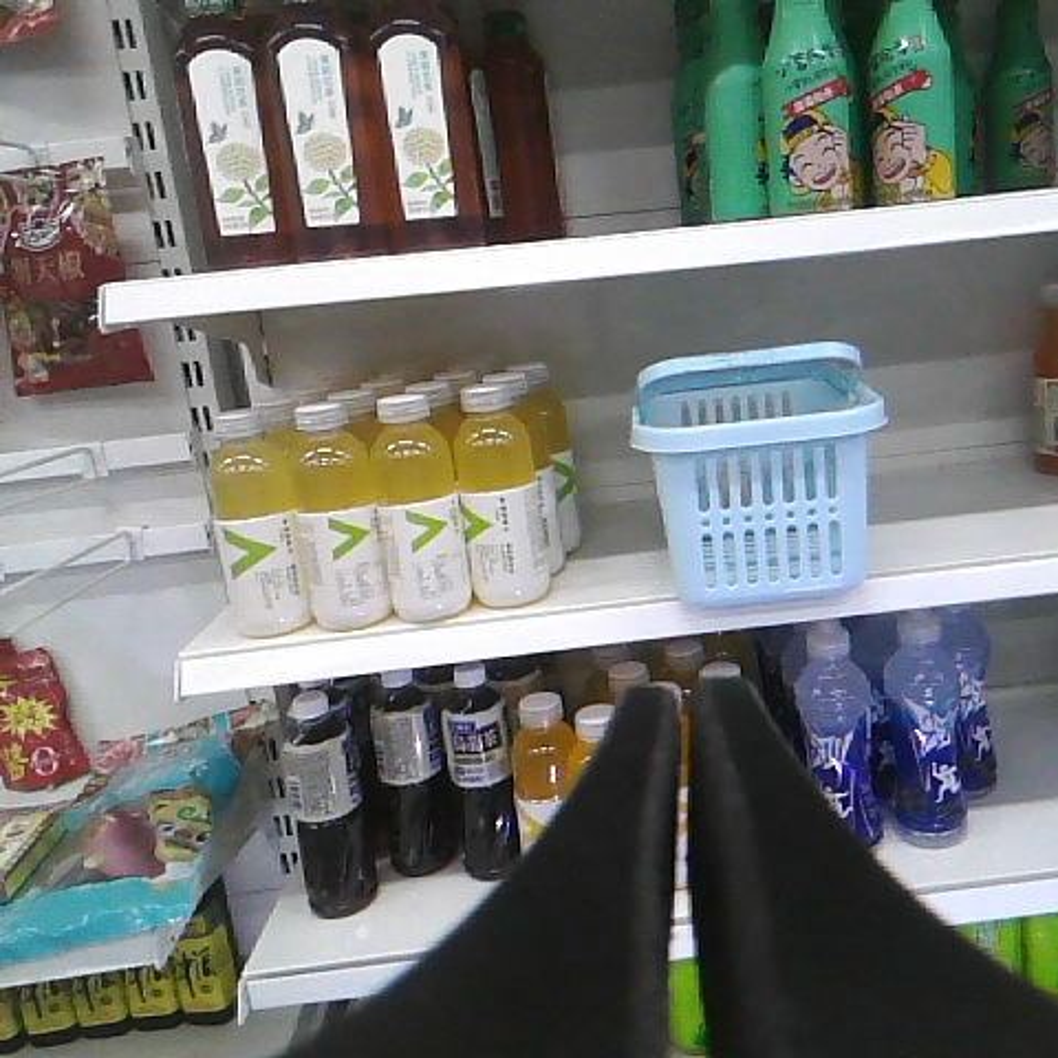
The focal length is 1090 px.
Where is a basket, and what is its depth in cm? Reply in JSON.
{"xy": [772, 519], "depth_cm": 83.0}
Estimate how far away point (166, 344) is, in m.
1.149
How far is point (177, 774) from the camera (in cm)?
110.6
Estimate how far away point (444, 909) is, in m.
1.008
